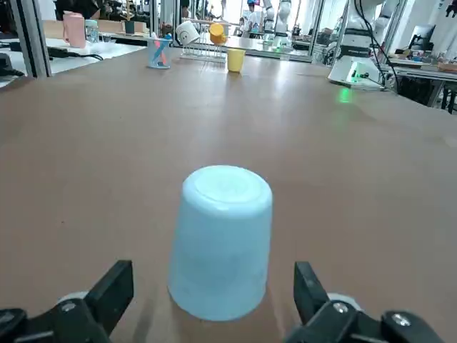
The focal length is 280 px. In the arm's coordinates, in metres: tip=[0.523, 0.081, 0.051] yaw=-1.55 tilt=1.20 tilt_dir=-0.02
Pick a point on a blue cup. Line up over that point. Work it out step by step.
Blue cup: at (223, 244)
Spot straight below the gripper: (210, 326)
Error right in the image: about 0.003 m
Error up in the image: about 0.013 m
Image right, in the arm's axes = (cos(yaw), sin(yaw)) = (cos(-1.55), sin(-1.55)) = (0.021, -1.000)
Image up, in the arm's axes = (-sin(yaw), cos(yaw)) = (1.000, 0.021)
Move = error right * image right + error up * image up = 0.003 * (0.021, -1.000) + 0.013 * (1.000, 0.021) = (0.013, -0.003) m
New position = tip + move = (0.523, 0.081) + (0.013, -0.003) = (0.536, 0.078) m
Length of the move = sqrt(0.013^2 + (-0.003)^2) = 0.013 m
Lined up already (within 0.02 m)? 0.013 < 0.02, so yes
